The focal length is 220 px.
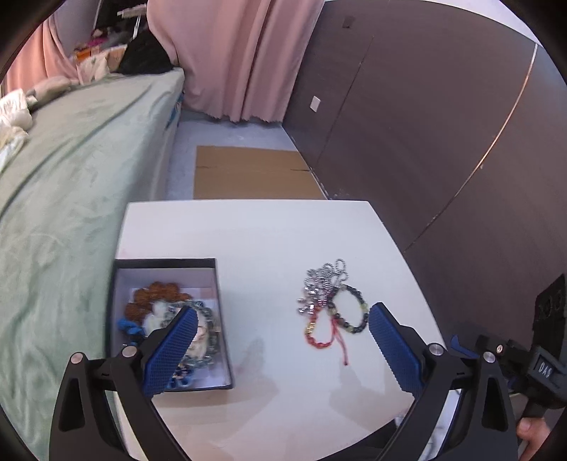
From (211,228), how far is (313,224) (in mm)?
157

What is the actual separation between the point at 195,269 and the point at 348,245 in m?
0.236

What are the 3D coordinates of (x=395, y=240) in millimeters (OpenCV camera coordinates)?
(426, -8, 752)

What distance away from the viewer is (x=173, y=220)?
0.275 m

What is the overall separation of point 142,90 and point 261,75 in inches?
35.50

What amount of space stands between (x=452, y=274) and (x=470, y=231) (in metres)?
0.149

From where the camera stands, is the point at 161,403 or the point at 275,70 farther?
the point at 275,70

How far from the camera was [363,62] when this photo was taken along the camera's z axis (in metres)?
0.726

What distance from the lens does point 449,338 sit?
20.09 inches

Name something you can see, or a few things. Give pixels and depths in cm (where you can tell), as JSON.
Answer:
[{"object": "amber-brown bead bracelet", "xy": [156, 294]}, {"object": "green cover", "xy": [71, 160]}, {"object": "grey-green bead bracelet", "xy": [207, 312]}, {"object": "silver ball chain", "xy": [323, 280]}, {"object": "small table", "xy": [248, 241], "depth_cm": 29.0}, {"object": "red cord bracelet", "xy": [319, 332]}]

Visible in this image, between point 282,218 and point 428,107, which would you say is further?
point 428,107

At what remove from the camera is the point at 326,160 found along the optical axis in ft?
3.725

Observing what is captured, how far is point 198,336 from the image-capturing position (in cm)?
16.7

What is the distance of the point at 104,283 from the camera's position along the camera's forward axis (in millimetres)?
196

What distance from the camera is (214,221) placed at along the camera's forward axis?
0.294 metres

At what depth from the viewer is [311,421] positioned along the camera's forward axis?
167mm

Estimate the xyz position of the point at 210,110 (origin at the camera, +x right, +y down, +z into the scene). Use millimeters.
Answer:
(-539, -982, 1336)

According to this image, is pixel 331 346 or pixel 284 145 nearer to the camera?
pixel 331 346
